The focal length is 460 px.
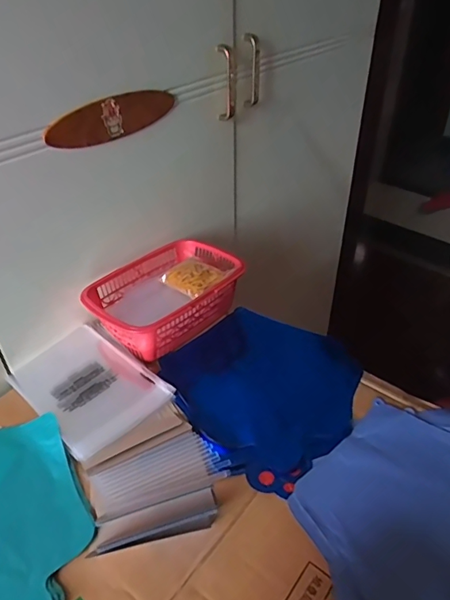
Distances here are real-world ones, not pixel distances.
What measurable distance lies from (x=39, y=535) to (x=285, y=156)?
114.6 cm

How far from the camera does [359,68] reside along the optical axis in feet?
3.705

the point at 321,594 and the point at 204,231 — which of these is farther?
the point at 204,231

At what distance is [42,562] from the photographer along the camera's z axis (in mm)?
425

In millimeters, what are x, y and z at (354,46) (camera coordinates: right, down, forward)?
(308, -601, 1100)

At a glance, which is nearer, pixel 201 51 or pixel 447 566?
pixel 447 566

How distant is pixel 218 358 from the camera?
25.59 inches

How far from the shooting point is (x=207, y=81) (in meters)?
0.673

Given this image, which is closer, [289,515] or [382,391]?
[289,515]

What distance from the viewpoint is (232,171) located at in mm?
816

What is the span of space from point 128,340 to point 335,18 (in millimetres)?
977

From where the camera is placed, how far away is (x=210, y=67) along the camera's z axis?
66.5 centimetres

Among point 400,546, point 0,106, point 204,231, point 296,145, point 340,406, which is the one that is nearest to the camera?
point 400,546

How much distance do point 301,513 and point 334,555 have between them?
0.152 ft

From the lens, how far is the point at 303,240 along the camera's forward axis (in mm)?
1470

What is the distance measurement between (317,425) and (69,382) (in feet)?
1.030

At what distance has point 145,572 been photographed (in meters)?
0.417

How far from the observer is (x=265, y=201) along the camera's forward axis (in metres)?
1.415

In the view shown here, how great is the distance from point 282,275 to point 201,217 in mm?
731

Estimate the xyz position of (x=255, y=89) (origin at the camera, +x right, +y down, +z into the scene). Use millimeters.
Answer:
(50, -340, 749)

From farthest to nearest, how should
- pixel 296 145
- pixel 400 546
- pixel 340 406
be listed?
pixel 296 145 > pixel 340 406 > pixel 400 546

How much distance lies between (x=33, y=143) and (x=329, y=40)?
35.98 inches

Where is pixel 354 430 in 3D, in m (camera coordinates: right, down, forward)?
(0.149, 0.150, 0.534)
